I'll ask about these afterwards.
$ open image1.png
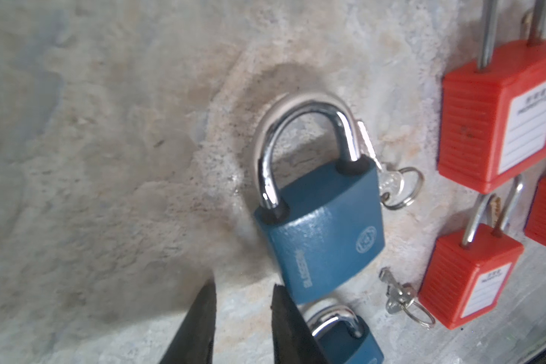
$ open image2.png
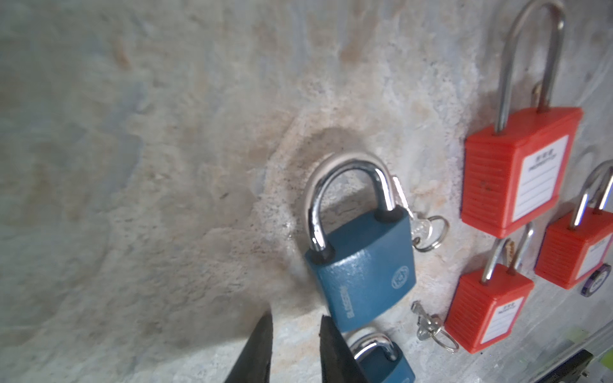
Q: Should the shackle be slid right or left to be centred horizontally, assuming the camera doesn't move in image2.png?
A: left
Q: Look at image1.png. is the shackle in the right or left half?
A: right
